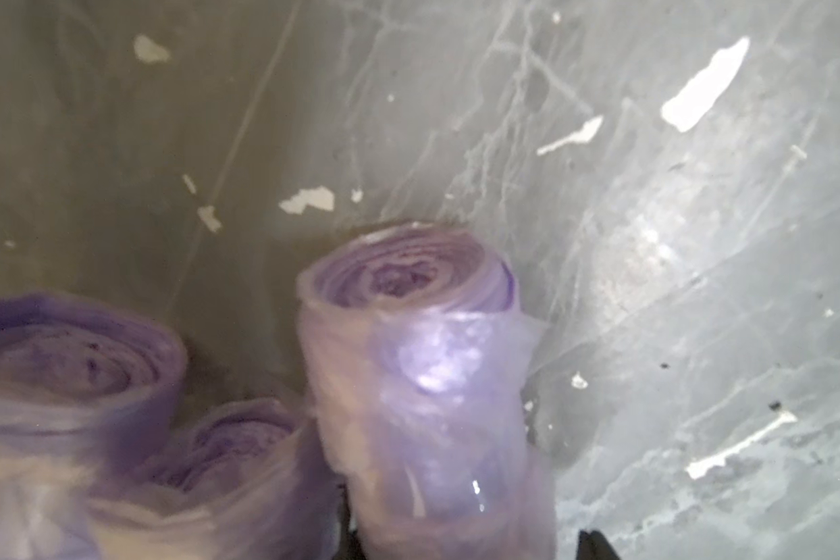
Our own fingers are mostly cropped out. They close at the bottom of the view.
- What depth does the camera see the lilac roll near x=44, y=382 at? In millimeters, please. Leave out the unit.
= 80
- Please state the horizontal and vertical adjustment that aligns the gripper's axis with the lilac roll near x=44, y=382. In millimeters, please.
= 75 to the left / 40 up
